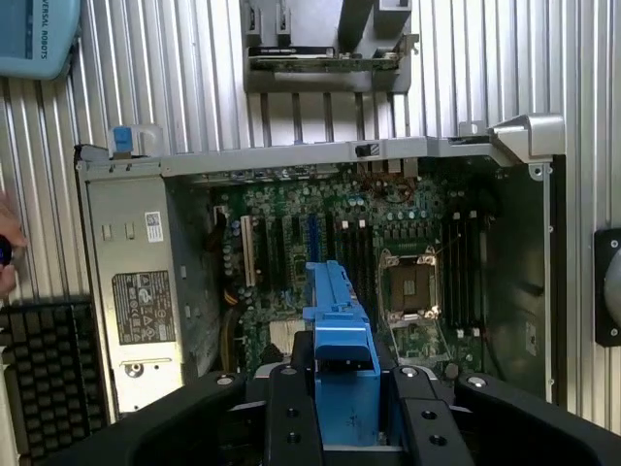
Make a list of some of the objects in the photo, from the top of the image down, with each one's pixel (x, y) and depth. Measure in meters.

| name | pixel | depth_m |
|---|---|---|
| grey metal bracket | [472, 128] | 0.484 |
| grey metal bracket | [529, 138] | 0.321 |
| green computer motherboard | [408, 249] | 0.480 |
| black keyboard | [54, 390] | 0.484 |

